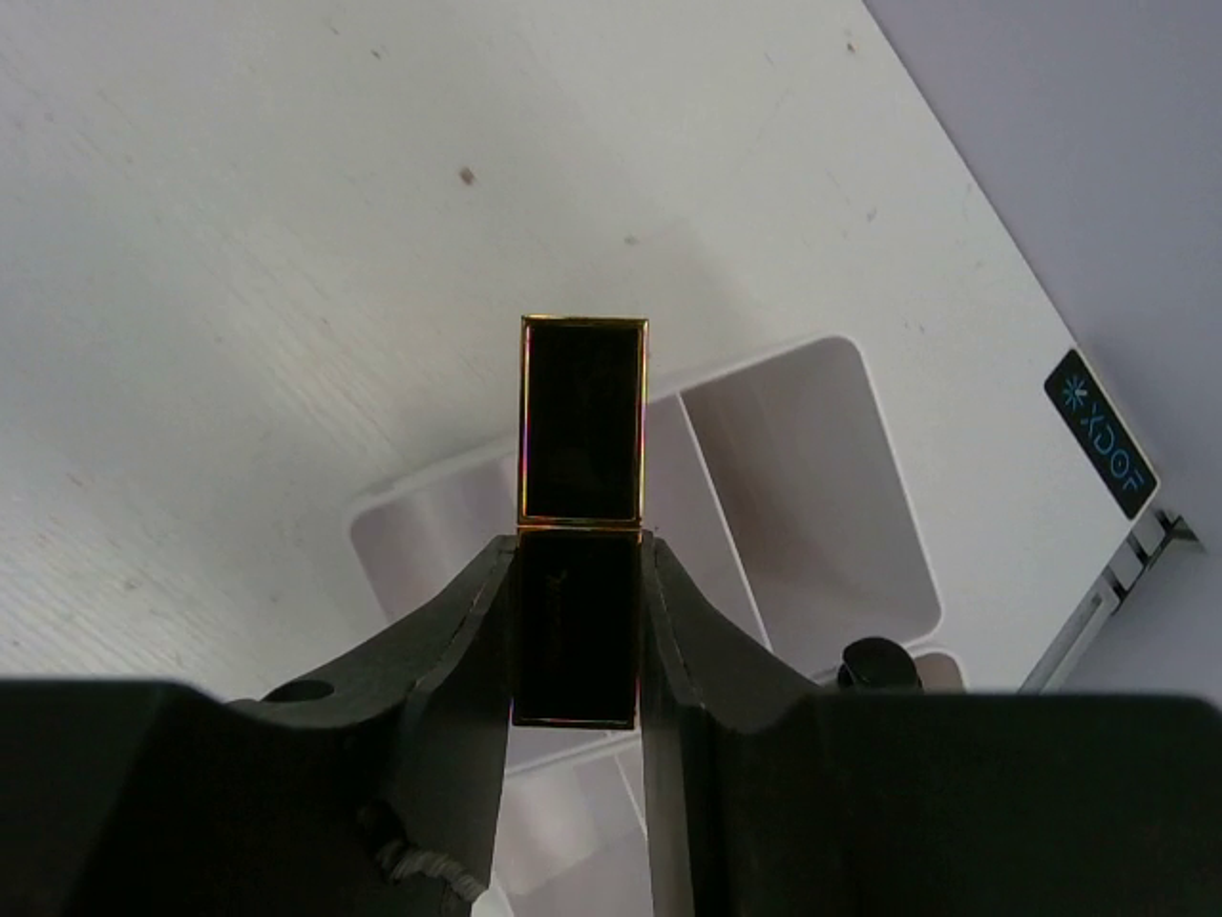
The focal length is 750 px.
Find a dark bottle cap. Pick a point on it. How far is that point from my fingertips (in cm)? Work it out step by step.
Where the fingertips would meet: at (579, 553), depth ≈ 14.9 cm
Dark bottle cap: at (877, 663), depth ≈ 19.3 cm
Ahead = object depth - fingertip depth = 19.3 - 14.9 = 4.4 cm
Right of the fingertips ≈ 7.5 cm
Down from the fingertips ≈ 3.4 cm
Straight-line distance = √(ahead² + right² + down²) = √(4.4² + 7.5² + 3.4²) = 9.3 cm
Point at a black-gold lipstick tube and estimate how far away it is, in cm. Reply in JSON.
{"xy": [583, 449], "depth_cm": 13.7}
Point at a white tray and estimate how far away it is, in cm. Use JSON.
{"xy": [804, 478], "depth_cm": 25.6}
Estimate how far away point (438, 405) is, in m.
0.298
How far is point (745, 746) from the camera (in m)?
0.045
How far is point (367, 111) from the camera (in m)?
0.285
